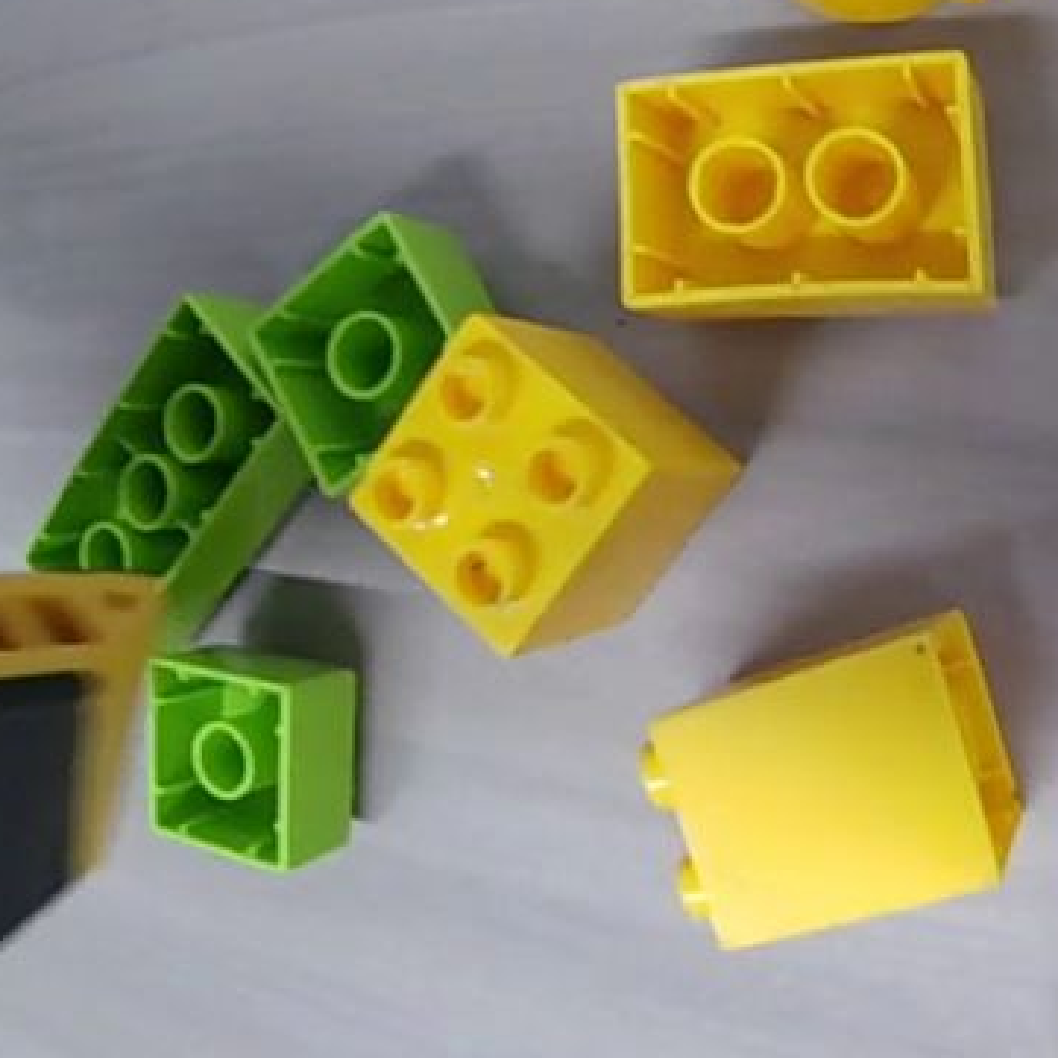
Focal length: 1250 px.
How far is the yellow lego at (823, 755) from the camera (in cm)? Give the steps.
Physical span ≈ 3.3 cm
Endpoints: (794, 665), (875, 916)
Span in pixels = √((875 - 794)² + (916 - 665)²) = 264 px
Distance from the camera = focal length × physical span / span in pixels = 1250 × 3.3 / 264 = 15.6 cm
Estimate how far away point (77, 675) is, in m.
0.136
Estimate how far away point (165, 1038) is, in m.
0.250
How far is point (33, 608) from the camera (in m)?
0.141
